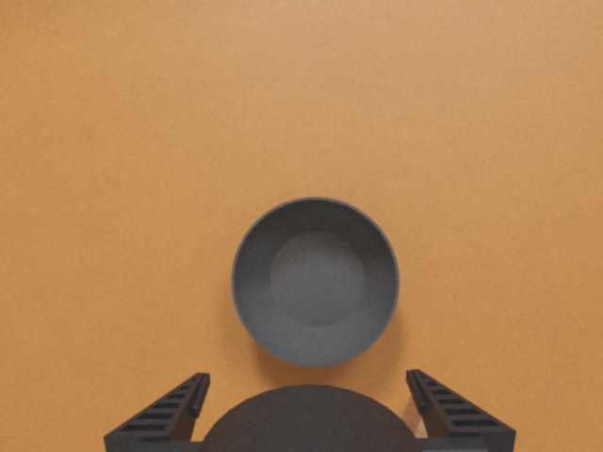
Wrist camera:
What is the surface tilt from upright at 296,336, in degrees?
40°
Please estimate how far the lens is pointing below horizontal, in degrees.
82°
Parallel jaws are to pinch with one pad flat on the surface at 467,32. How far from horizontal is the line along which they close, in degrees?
90°
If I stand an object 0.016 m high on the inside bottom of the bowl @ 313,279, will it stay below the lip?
yep
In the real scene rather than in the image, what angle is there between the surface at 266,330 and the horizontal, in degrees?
63°
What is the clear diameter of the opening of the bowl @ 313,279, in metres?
0.096 m
